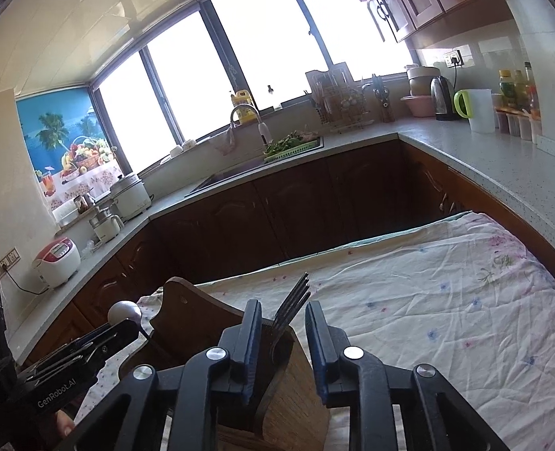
Which is farther away in this picture, point column 323, row 339 or point column 211, row 90?
Answer: point column 211, row 90
How far is point column 323, row 339 located from point column 241, row 290? Roughly is fine.
Answer: 0.4m
At what distance from the camera does point column 241, row 290 appear? Roughly is fine.
Answer: 0.4m
Work out how far point column 211, row 90 is from point column 209, row 211. Roughly is fine.
Answer: 1.1m
how far past point column 209, row 211 is point column 131, row 114, depth-wise
Roughly is fine.
Answer: 0.5m
Point column 280, row 85 vs point column 164, row 123: is the first one nearer the camera?
Answer: yes
How distant is point column 131, row 114 from point column 164, row 123? Roughly is fine.
Answer: 0.4m
